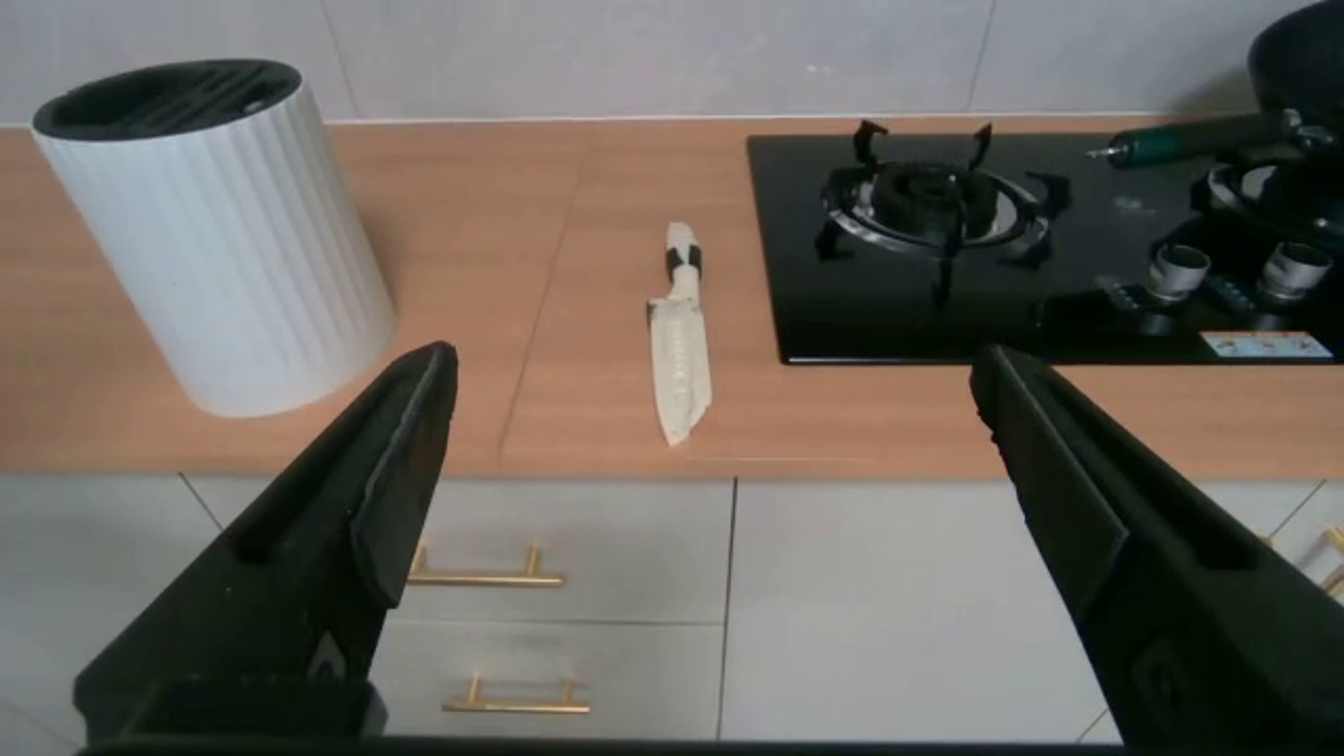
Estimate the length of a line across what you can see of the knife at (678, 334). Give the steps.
Physical span ≈ 4.2 cm
Edges: (650, 336), (707, 332)
Apparent span = √((707 - 650)² + (336 - 332)²) = 57 px
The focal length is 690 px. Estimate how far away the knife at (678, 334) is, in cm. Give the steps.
Depth = focal length · physical span / apparent span = 690 · 4.2 / 57 = 50.8 cm
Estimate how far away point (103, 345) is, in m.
0.533
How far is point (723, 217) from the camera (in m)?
0.649
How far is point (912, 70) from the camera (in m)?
0.850
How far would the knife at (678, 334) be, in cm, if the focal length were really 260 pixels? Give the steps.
Depth = focal length · physical span / apparent span = 260 · 4.2 / 57 = 19.2 cm
